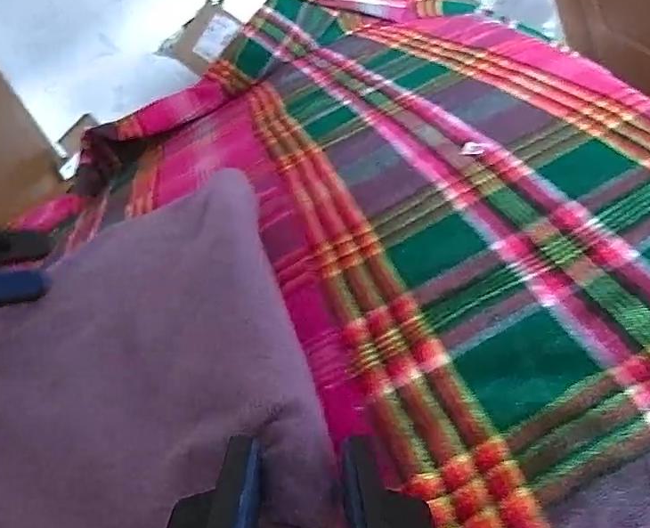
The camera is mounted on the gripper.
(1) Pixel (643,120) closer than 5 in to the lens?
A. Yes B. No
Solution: B
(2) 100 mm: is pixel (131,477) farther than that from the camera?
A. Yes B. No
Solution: A
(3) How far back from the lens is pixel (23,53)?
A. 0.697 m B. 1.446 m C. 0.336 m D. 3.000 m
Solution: B
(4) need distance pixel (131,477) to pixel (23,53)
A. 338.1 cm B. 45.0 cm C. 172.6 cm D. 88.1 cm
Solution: C
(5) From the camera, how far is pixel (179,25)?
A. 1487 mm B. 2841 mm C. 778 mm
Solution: A
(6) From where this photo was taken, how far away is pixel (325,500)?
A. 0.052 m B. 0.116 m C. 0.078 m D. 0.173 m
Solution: B
